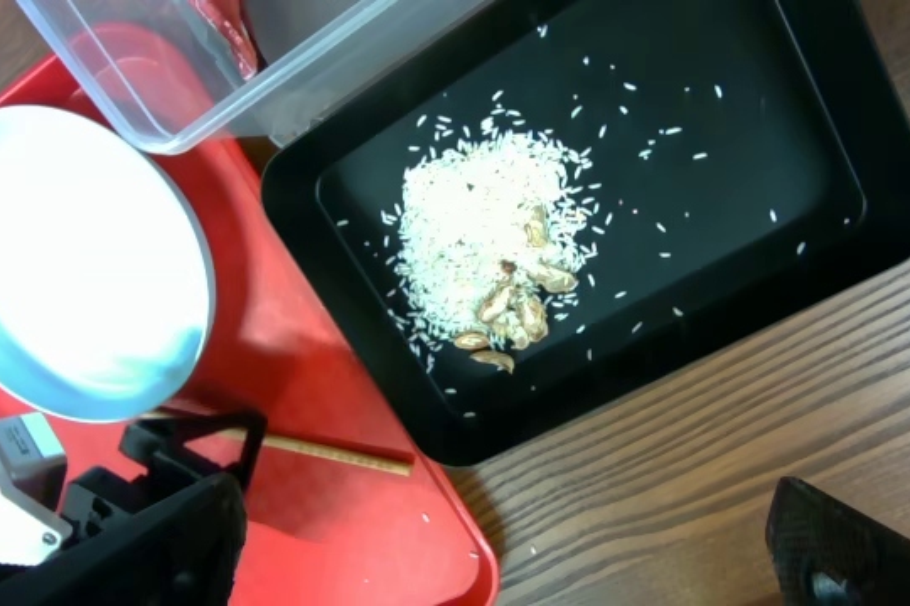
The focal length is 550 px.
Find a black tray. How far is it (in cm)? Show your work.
Location: (804, 135)
Edges: (329, 307), (874, 48)
Apparent size = √((874 - 329)² + (307 - 48)²) = 603 px
Physical size ≈ 27.4 cm
Depth = focal length · physical size / apparent size = 550 · 27.4 / 603 = 25.0 cm
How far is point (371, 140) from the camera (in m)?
0.290
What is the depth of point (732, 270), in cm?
28.5
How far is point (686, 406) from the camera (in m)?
0.309
